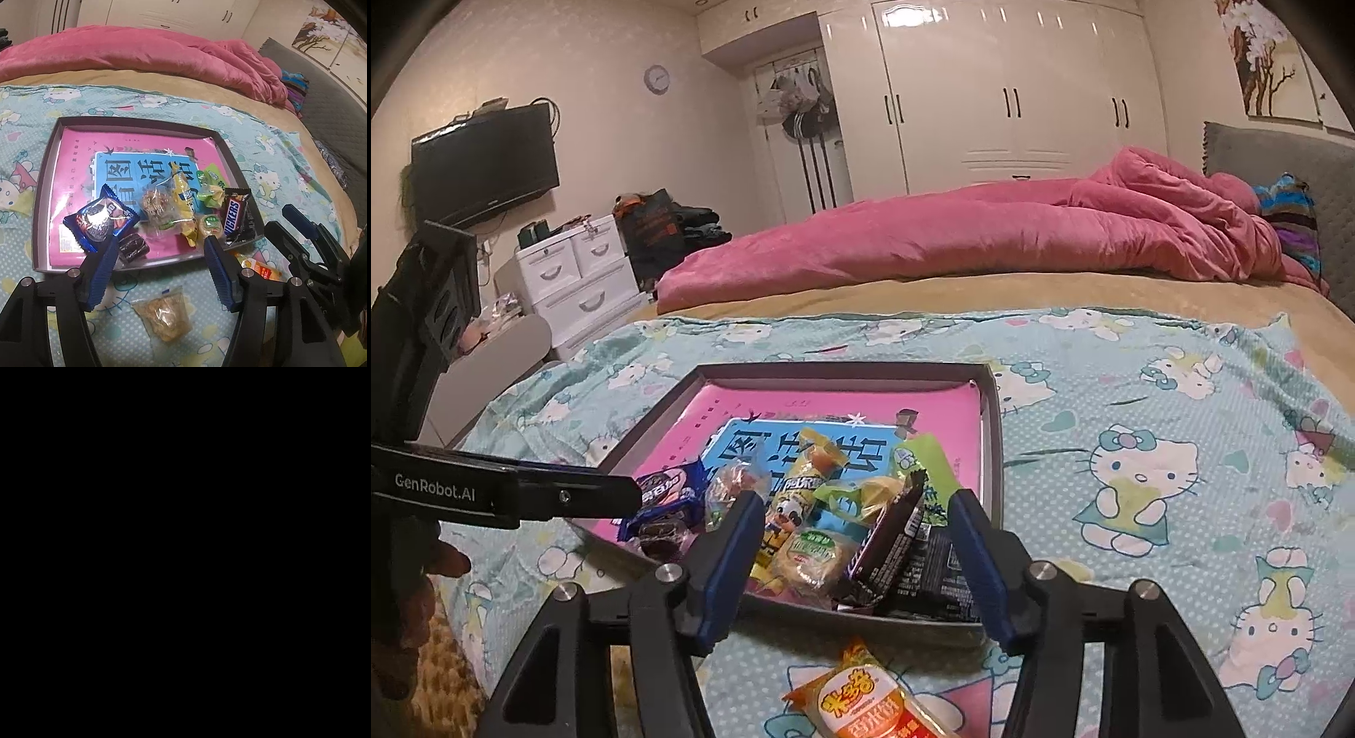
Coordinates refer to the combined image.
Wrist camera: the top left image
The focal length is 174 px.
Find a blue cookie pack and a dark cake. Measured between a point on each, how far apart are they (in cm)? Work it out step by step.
Blue cookie pack: at (100, 219), depth ≈ 17.2 cm
Dark cake: at (133, 245), depth ≈ 16.7 cm
Gap across the image ≈ 4.3 cm
Depth gap = 17.2 - 16.7 = 0.5 cm
Total distance = √(gap across the image² + depth gap²) = √(4.3² + 0.5²) = 4.3 cm
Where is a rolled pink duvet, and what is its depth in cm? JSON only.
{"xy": [124, 54], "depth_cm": 41.0}
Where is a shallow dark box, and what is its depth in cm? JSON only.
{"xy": [40, 181], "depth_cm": 16.8}
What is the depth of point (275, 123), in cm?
61.8
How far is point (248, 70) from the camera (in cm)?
67.4
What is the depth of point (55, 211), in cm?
17.9
